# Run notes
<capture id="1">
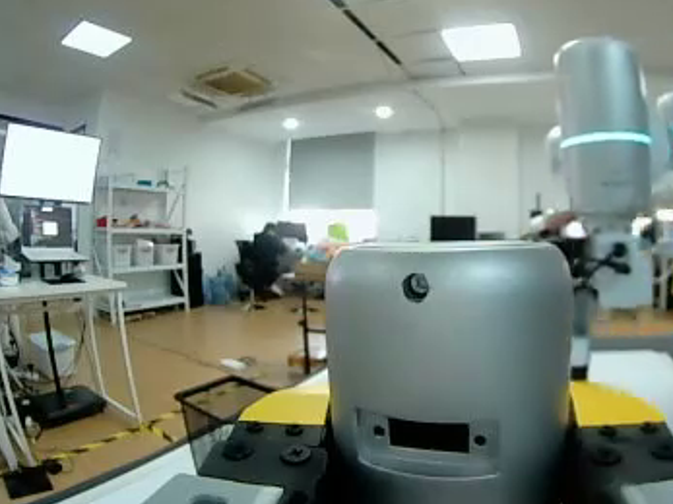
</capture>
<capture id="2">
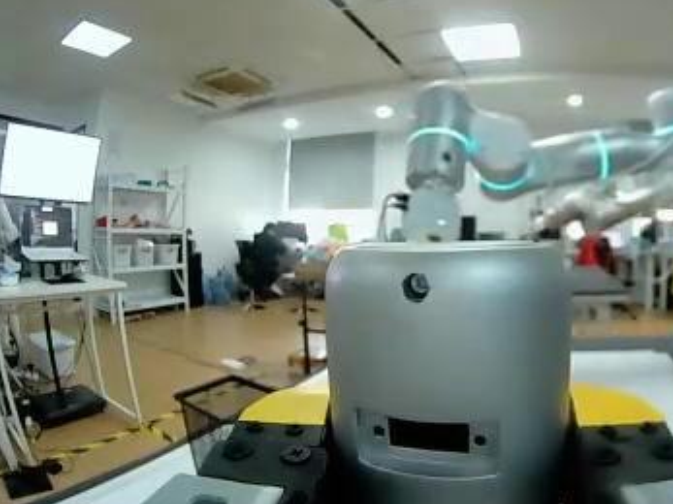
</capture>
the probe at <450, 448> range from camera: 0.07m
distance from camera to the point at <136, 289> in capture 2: 4.62m
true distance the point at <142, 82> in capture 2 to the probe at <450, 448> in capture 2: 5.00m
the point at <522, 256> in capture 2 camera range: 0.07m
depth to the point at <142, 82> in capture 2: 4.07m
